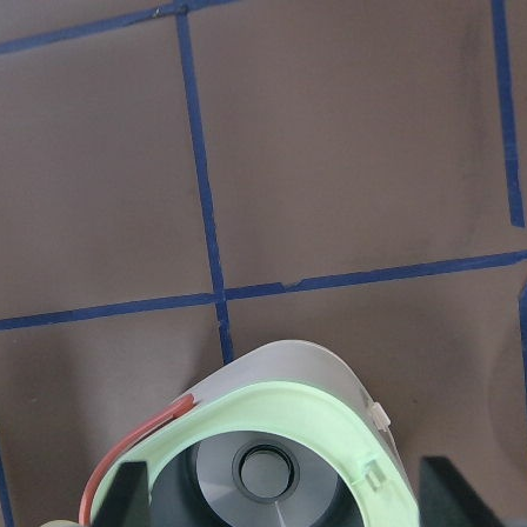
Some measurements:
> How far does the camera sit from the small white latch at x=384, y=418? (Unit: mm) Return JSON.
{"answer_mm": 374}
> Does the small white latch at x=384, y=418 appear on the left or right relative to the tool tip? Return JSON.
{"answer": "right"}
